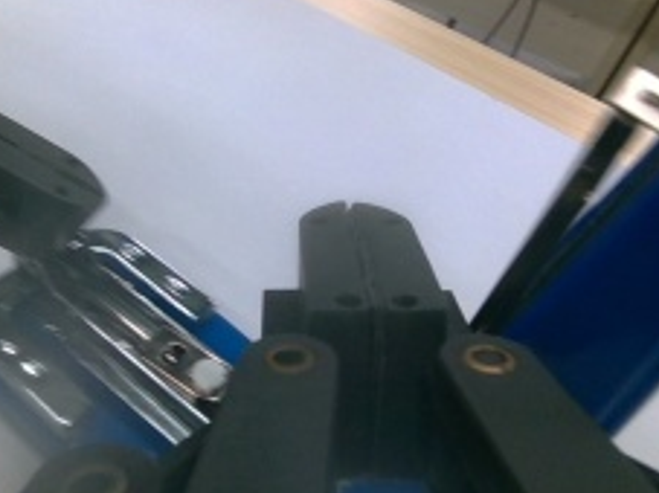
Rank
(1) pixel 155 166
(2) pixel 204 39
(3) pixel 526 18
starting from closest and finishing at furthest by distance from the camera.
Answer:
(1) pixel 155 166 < (2) pixel 204 39 < (3) pixel 526 18

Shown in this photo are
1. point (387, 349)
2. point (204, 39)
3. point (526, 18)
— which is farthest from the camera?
point (526, 18)

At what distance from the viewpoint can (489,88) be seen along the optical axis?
0.38m

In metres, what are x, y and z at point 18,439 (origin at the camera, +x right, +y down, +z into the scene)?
(-0.076, 0.047, 0.152)

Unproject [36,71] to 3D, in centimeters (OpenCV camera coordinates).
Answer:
(-12.2, -7.3, 25.2)

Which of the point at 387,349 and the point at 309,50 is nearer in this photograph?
the point at 387,349

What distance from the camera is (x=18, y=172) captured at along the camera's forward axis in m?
0.14

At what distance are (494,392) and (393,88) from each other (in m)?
0.26

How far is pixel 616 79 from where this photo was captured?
52.30 inches

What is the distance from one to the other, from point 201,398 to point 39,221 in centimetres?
5.6

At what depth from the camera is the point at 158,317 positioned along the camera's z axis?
160 mm

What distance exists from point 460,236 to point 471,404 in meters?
0.18

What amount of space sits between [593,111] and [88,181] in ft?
1.08

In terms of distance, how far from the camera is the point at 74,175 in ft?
0.48

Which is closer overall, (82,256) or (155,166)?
(82,256)

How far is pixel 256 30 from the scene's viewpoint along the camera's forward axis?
31.6cm

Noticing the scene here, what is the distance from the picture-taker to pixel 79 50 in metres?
0.27

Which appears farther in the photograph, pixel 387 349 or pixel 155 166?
pixel 155 166

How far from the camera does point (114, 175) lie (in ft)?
0.73

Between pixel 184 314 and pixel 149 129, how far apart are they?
0.344ft

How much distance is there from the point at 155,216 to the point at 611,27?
1302 mm

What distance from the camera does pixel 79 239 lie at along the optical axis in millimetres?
175

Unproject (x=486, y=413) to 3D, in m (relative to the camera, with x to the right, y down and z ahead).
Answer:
(0.015, 0.016, 0.062)
